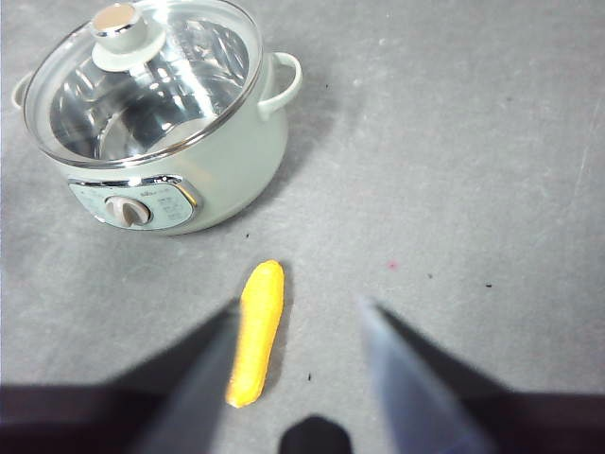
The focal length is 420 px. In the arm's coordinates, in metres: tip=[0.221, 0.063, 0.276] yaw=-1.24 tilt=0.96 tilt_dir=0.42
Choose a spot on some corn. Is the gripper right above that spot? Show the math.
Corn: at (256, 327)
Where the gripper would land: (346, 435)
Error right in the picture ≈ -0.075 m
Error up in the picture ≈ 0.080 m
Picture right, in the arm's axes = (cos(yaw), sin(yaw)) = (cos(-1.24), sin(-1.24)) = (0.325, -0.946)
Picture up, in the arm's axes = (-sin(yaw), cos(yaw)) = (0.946, 0.325)
Move = error right · picture right + error up · picture up = -0.075 · (0.325, -0.946) + 0.080 · (0.946, 0.325) = (0.051, 0.097) m
Goal = tip + move = (0.221, 0.063) + (0.051, 0.097) = (0.272, 0.160) m
Distance to move = √(0.051² + 0.097²) = 0.110 m
Lined up (within 0.02 m)? 0.110 ≥ 0.02, so no
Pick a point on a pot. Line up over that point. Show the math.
Pot: at (216, 179)
Where the gripper would land: (346, 435)
Error right in the picture ≈ -0.109 m
Error up in the picture ≈ 0.205 m
Picture right, in the arm's axes = (cos(yaw), sin(yaw)) = (cos(-1.24), sin(-1.24)) = (0.325, -0.946)
Picture up, in the arm's axes = (-sin(yaw), cos(yaw)) = (0.946, 0.325)
Move = error right · picture right + error up · picture up = -0.109 · (0.325, -0.946) + 0.205 · (0.946, 0.325) = (0.159, 0.170) m
Goal = tip + move = (0.221, 0.063) + (0.159, 0.170) = (0.380, 0.233) m
Distance to move = √(0.159² + 0.170²) = 0.233 m
Lined up before moving (within 0.02 m)? 0.233 ≥ 0.02, so no
